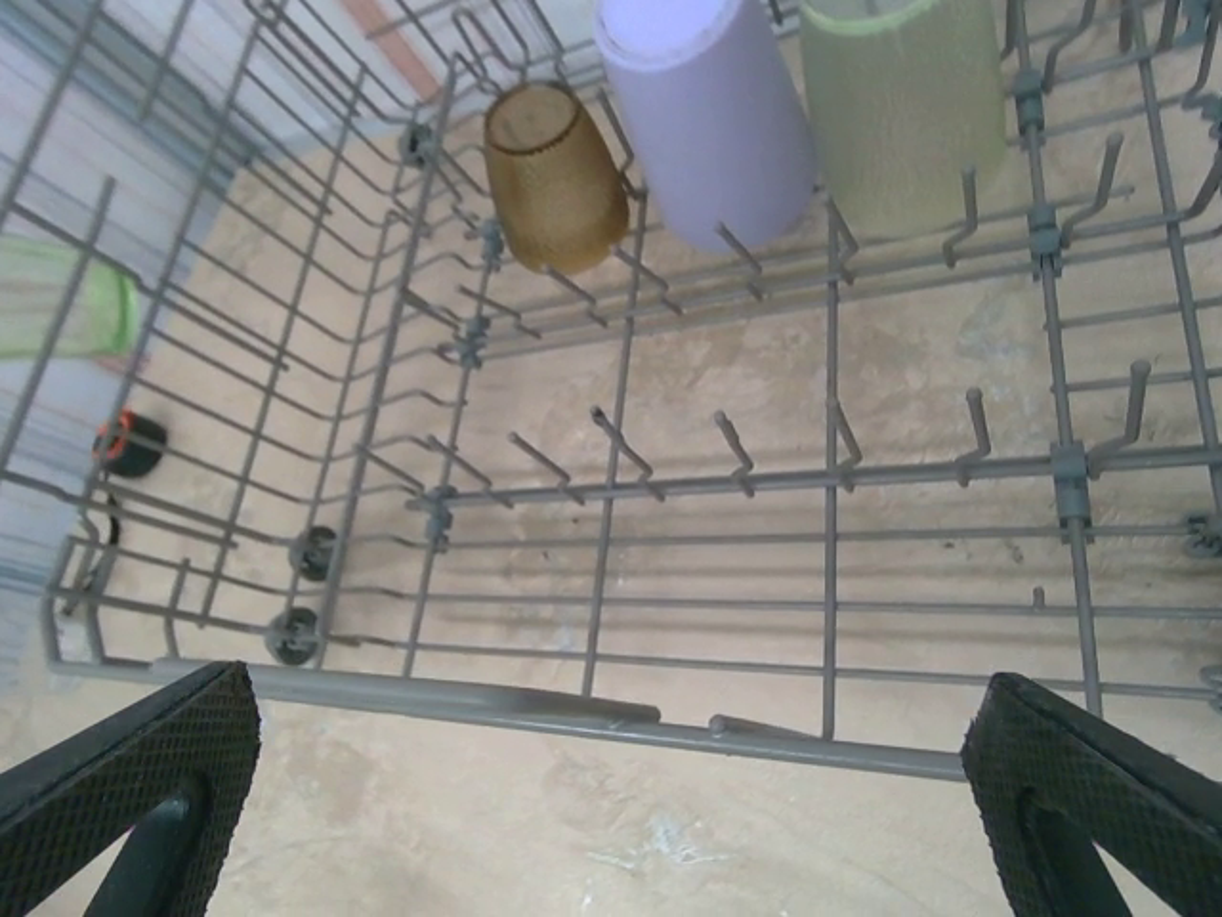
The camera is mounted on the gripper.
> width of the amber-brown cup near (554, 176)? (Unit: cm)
About 6.5 centimetres
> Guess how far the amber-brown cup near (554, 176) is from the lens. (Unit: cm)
About 36.6 centimetres
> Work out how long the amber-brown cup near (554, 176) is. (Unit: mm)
About 96 millimetres
